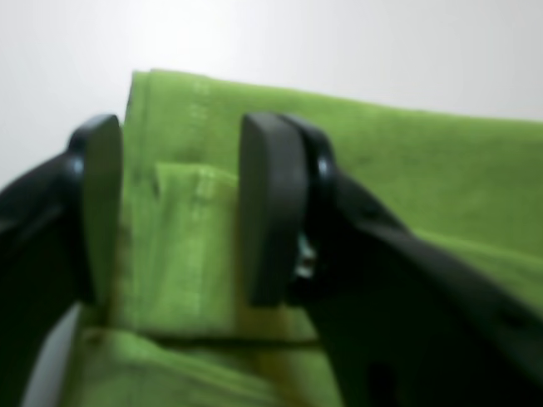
camera-nearest of the spot at (x=11, y=103) and the spot at (x=536, y=81): the spot at (x=11, y=103)
front-most of the spot at (x=129, y=2), the spot at (x=292, y=202): the spot at (x=292, y=202)
the spot at (x=61, y=15) depth (from camera): 0.16 meters
farther one between the spot at (x=1, y=30) and the spot at (x=431, y=51): the spot at (x=431, y=51)
distance between the spot at (x=61, y=15) and the spot at (x=431, y=51): 0.15 meters
direct distance the spot at (x=292, y=202)–the spot at (x=11, y=103): 0.12 meters
